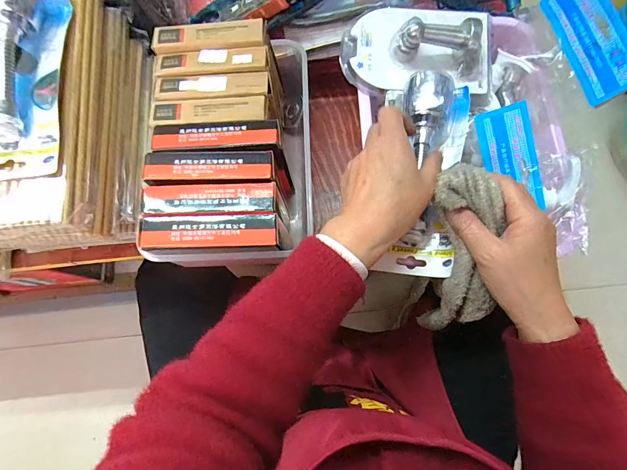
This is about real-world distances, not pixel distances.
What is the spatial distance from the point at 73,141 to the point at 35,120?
4.0 cm

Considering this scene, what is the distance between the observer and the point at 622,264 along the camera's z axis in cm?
95.6

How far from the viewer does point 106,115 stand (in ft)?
1.30

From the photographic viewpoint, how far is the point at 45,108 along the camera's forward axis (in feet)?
1.16

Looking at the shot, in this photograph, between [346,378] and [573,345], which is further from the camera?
[346,378]

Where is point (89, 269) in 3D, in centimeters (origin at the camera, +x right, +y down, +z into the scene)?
(-53.8, 8.5, 86.2)

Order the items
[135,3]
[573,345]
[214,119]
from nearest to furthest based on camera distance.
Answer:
[573,345] < [214,119] < [135,3]

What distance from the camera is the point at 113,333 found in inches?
38.08

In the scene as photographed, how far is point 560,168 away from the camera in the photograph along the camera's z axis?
1.173ft

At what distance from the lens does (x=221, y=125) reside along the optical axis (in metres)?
0.37

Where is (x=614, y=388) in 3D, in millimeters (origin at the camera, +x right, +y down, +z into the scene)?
(235, 120, 264)

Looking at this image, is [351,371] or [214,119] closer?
[214,119]

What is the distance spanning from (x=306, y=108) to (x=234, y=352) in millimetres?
278

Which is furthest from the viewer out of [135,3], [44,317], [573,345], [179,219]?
[44,317]

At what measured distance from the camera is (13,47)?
351mm

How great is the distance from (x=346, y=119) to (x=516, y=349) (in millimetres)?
353

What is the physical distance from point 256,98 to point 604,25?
0.35m

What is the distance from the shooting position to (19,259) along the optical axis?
18.15 inches

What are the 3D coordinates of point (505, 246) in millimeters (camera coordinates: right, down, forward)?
(154, 9, 276)

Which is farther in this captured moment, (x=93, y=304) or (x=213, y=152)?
(x=93, y=304)

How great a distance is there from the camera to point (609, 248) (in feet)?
3.20

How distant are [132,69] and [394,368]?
1.737ft

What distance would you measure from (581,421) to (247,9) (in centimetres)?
52.8
